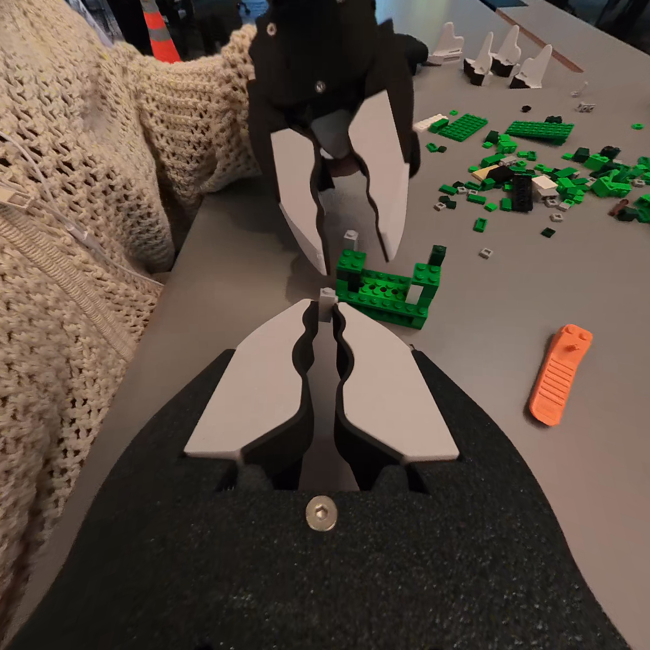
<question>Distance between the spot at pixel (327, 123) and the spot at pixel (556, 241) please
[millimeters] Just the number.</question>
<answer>214</answer>
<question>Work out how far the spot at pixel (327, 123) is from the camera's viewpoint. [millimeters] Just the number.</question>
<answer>184</answer>
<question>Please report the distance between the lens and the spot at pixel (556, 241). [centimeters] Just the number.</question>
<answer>23</answer>
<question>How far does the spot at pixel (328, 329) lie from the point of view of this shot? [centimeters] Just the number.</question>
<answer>20</answer>
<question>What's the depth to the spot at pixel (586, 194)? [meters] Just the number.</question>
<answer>0.27</answer>
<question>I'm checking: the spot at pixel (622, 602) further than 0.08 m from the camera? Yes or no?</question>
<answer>Yes</answer>
